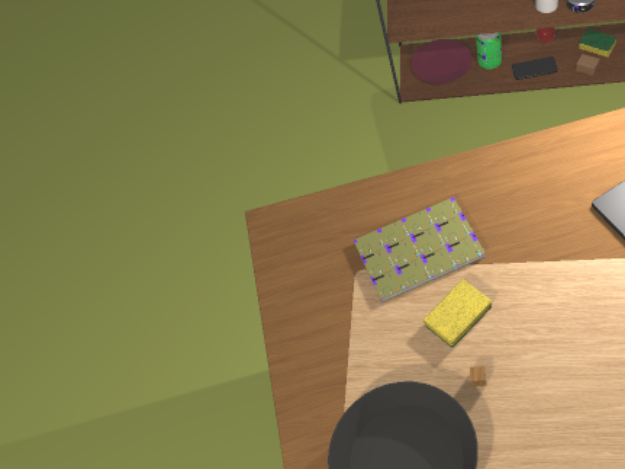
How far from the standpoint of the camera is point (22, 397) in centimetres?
228.6

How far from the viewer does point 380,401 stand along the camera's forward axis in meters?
1.23

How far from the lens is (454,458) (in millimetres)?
1163

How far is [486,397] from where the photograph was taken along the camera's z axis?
1207 mm

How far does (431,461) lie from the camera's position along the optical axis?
1.17 m

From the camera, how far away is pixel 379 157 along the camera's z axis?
2.44m

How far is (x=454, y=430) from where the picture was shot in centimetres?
118.7
